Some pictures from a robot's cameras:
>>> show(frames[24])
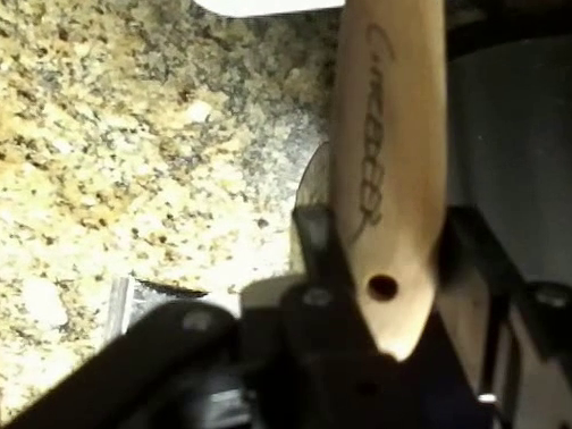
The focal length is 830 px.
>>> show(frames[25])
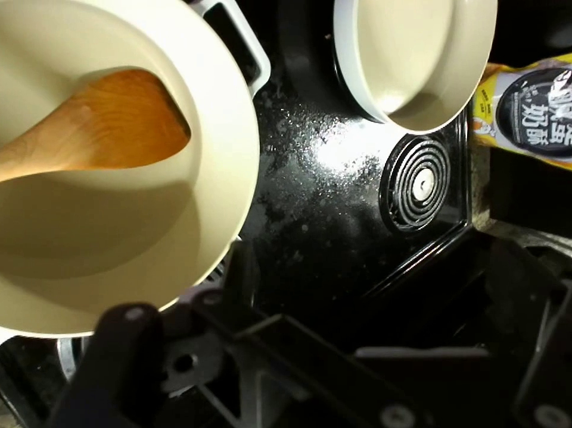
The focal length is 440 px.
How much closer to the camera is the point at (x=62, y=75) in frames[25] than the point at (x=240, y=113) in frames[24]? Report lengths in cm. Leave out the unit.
12.1

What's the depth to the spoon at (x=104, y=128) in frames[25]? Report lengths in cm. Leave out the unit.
35.0

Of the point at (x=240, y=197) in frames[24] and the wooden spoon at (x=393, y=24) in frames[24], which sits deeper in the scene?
point at (x=240, y=197) in frames[24]

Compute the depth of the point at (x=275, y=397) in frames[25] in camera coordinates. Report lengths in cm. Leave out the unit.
9.8

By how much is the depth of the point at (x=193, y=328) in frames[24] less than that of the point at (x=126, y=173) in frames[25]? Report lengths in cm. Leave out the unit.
29.3

